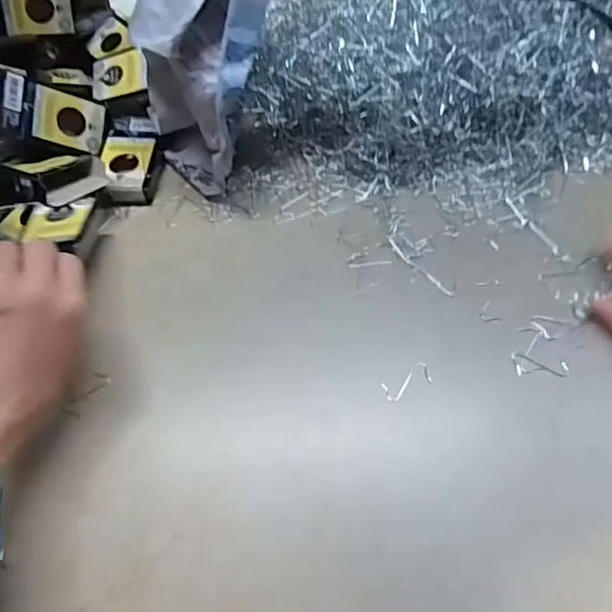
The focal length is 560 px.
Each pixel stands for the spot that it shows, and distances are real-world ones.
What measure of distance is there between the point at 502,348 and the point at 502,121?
7.73 inches

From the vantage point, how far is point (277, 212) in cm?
47.8

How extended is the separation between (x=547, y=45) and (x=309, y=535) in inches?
15.75

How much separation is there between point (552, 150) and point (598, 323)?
16.2 centimetres

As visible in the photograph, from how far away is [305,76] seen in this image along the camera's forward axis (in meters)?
0.461

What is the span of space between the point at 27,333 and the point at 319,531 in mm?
204

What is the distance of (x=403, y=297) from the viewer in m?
0.423

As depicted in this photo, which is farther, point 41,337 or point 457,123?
point 457,123

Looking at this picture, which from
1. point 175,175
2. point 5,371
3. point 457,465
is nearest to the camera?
point 5,371

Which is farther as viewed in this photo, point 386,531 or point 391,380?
point 391,380

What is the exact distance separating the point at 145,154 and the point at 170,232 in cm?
8.8

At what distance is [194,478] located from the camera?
0.358 meters

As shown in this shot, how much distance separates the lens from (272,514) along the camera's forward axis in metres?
0.346

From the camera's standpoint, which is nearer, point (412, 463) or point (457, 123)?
point (412, 463)

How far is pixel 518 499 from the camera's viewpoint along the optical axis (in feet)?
1.132

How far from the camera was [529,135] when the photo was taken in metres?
0.465

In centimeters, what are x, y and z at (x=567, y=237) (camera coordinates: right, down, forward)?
(20.2, -5.3, 43.8)

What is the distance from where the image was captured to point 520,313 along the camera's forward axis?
0.408m

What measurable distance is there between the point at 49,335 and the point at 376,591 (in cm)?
23.9

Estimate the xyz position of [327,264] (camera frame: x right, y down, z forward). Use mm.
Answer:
(17, -33, 444)

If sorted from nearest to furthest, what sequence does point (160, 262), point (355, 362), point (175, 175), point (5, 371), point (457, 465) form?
point (5, 371), point (457, 465), point (355, 362), point (160, 262), point (175, 175)

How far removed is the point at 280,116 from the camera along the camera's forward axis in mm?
466

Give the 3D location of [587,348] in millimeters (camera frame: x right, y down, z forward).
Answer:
(191, 28, 388)
